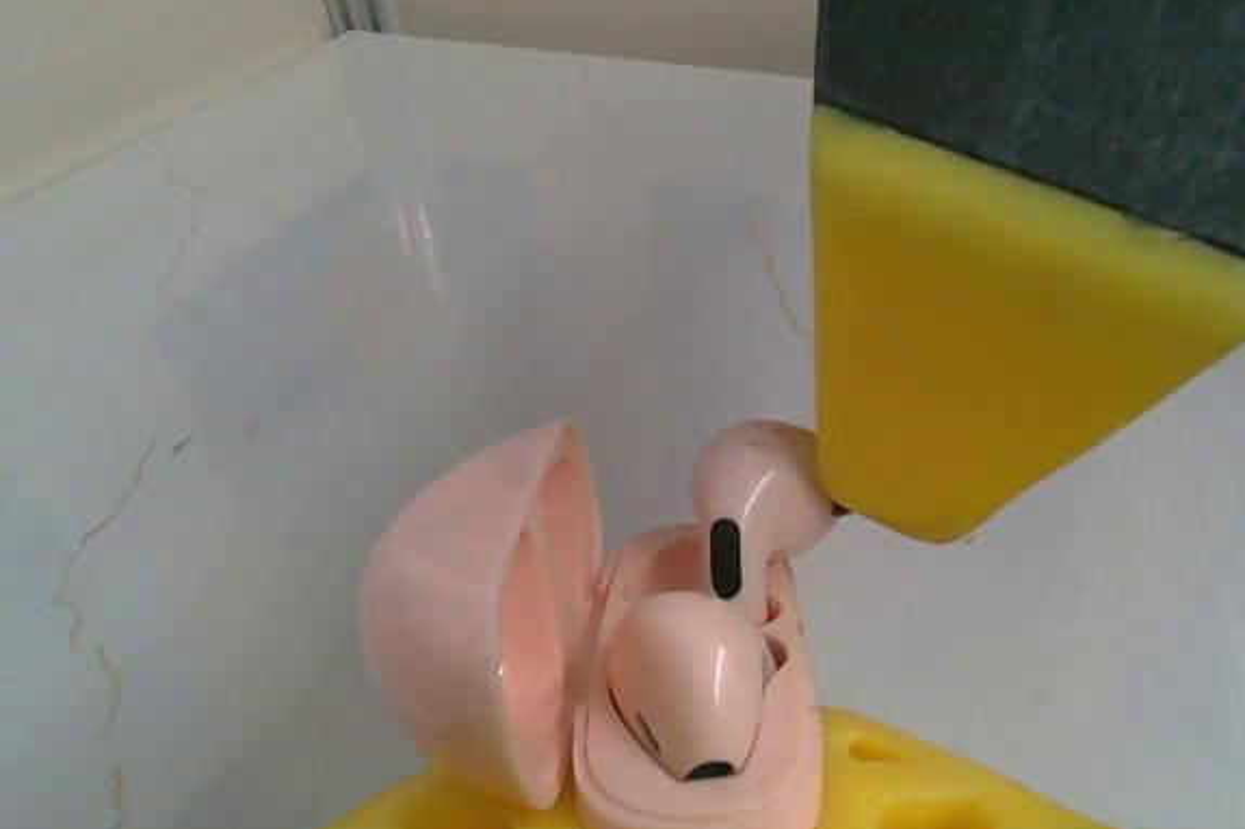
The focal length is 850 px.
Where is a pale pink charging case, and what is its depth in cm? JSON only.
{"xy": [488, 609], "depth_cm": 6.5}
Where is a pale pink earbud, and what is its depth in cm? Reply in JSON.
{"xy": [763, 505], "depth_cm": 8.4}
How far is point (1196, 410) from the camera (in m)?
0.304
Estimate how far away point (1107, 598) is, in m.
0.245
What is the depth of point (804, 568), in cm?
25.6
